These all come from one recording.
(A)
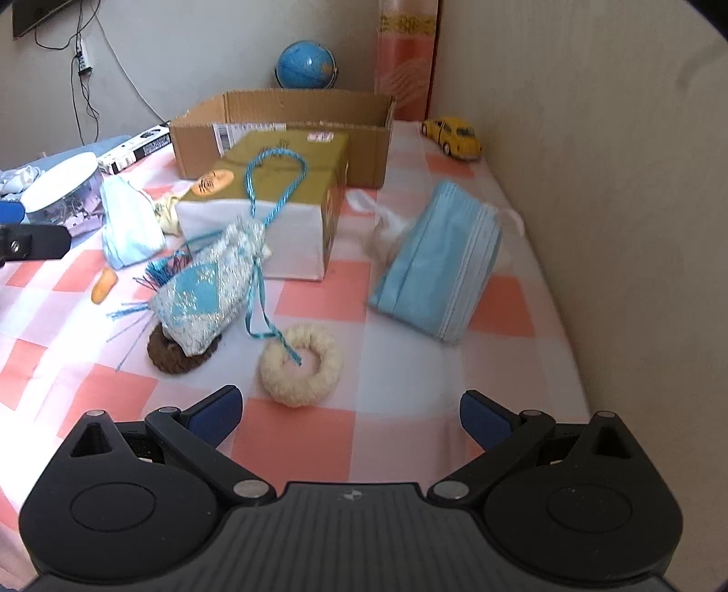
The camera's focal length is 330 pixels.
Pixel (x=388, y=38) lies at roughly 64.1 centimetres from the camera.
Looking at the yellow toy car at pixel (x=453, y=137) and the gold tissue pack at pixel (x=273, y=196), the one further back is the yellow toy car.
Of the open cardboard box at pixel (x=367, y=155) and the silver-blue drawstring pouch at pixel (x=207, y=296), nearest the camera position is the silver-blue drawstring pouch.
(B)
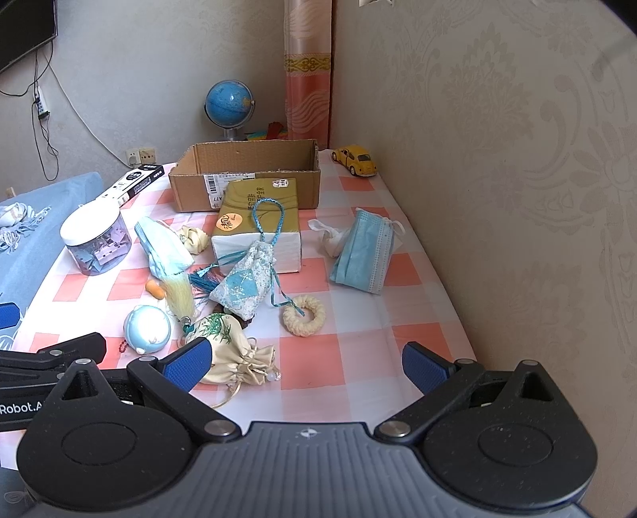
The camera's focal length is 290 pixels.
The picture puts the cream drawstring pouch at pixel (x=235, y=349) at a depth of 24.2 centimetres.
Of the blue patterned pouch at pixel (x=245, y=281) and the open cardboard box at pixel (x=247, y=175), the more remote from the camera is the open cardboard box.
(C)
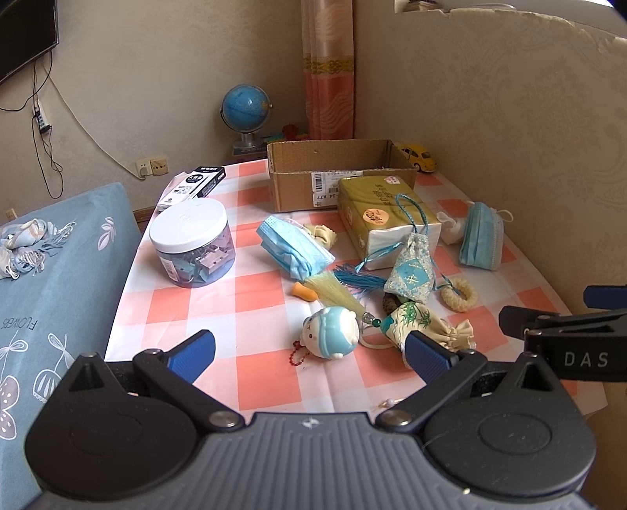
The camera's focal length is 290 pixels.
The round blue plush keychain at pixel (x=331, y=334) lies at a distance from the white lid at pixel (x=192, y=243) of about 17.9 centimetres.
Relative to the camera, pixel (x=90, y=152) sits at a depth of 110.5 centimetres.
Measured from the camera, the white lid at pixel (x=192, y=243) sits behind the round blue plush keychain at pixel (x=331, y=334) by 6.7 centimetres.
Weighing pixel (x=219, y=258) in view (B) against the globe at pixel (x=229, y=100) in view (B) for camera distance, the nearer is pixel (x=219, y=258) in view (B).
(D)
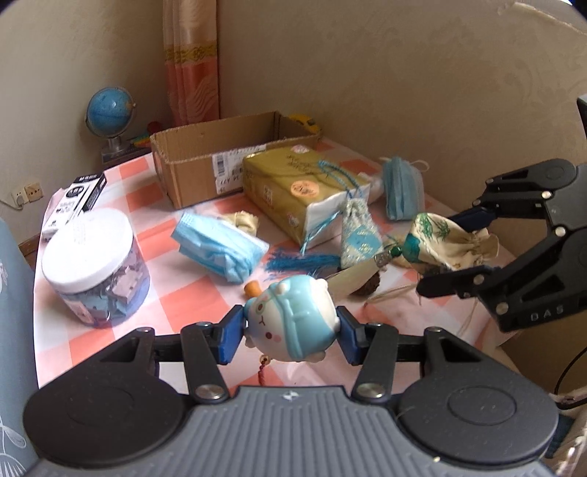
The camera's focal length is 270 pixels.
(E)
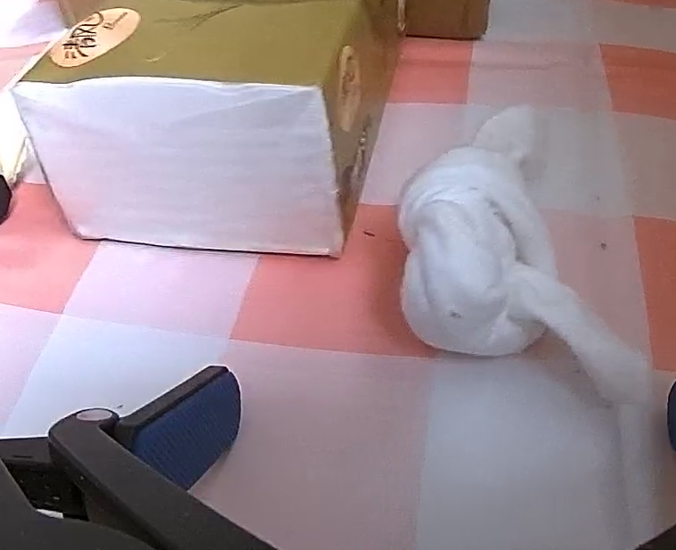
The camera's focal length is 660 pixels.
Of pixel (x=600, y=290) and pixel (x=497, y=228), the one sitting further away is pixel (x=600, y=290).
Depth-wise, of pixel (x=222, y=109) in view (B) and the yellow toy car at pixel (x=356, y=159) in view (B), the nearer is the yellow toy car at pixel (x=356, y=159) in view (B).
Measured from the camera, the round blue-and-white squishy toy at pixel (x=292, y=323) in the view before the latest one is 12.4 centimetres away.
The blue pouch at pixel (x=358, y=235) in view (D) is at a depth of 25.8 centimetres.
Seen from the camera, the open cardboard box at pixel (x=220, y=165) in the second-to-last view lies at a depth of 32.6 centimetres.
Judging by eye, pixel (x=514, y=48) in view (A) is 26.7 centimetres from the camera.
